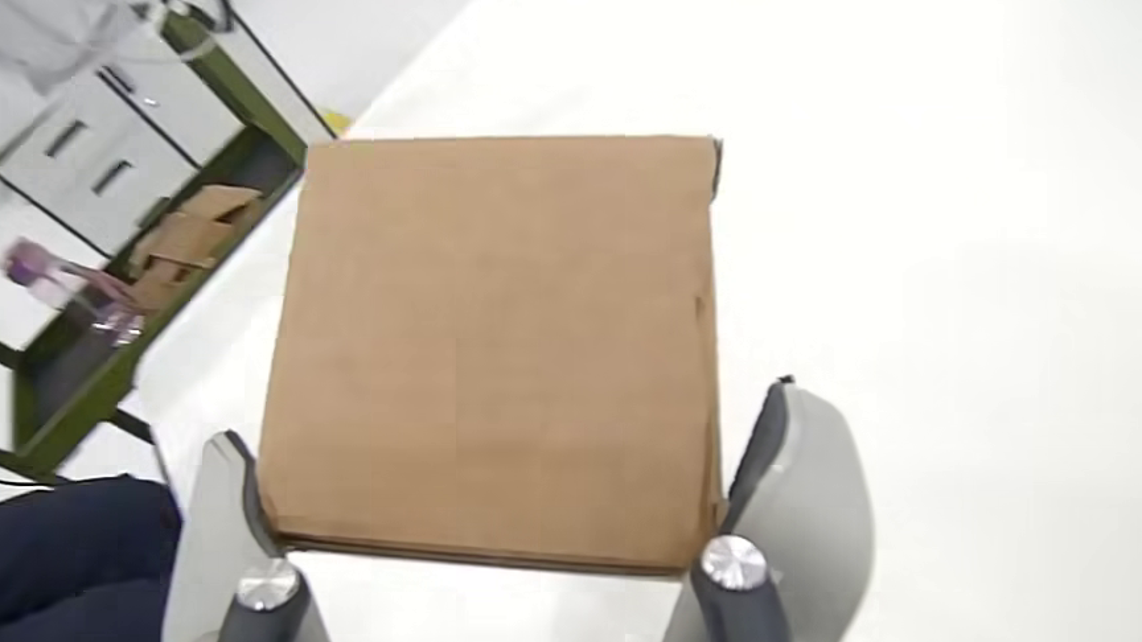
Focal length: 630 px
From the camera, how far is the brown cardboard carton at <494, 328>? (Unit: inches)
4.4 in.
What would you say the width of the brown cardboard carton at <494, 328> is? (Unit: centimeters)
8.1 cm.
